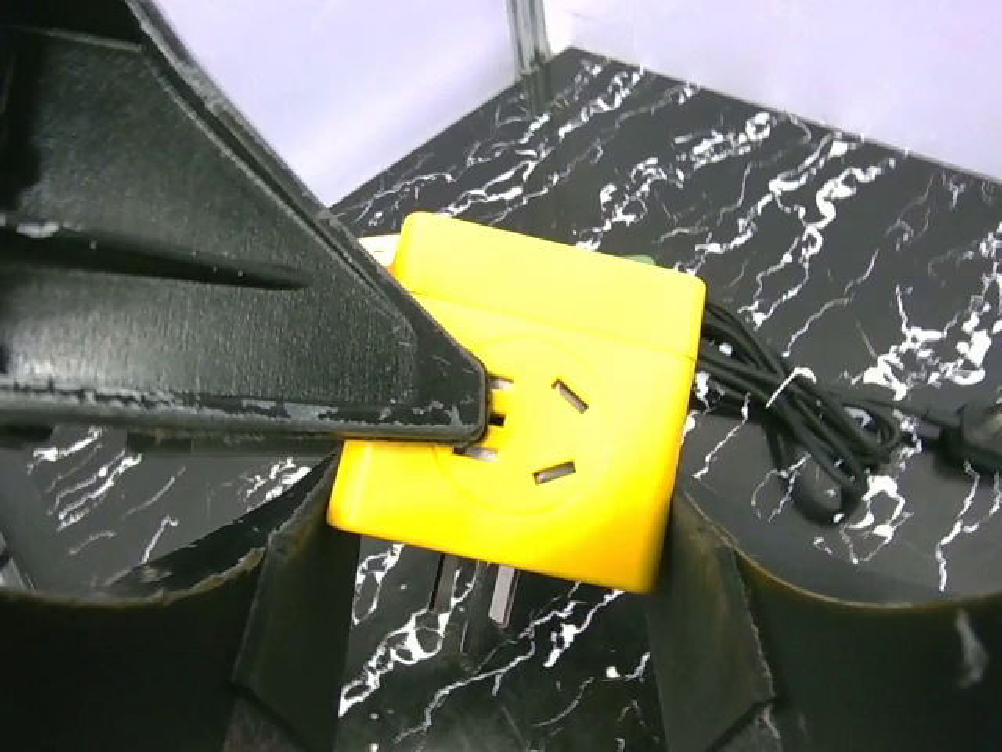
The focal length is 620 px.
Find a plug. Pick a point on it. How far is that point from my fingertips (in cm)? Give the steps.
Where the fingertips would meet: at (499, 462), depth: about 14.9 cm
Plug: at (583, 337), depth: about 10.6 cm
Forward = object depth - fingertip depth = 10.6 - 14.9 = -4.3 cm
Right of the fingertips: about 1.5 cm
Down from the fingertips: about -2.7 cm
Straight-line distance = sqrt(forward^2 + right^2 + down^2) = sqrt((-4.3)^2 + 1.5^2 + (-2.7)^2) = 5.3 cm
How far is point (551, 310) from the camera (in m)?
0.11
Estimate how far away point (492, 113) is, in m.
0.67
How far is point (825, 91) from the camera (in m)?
0.56
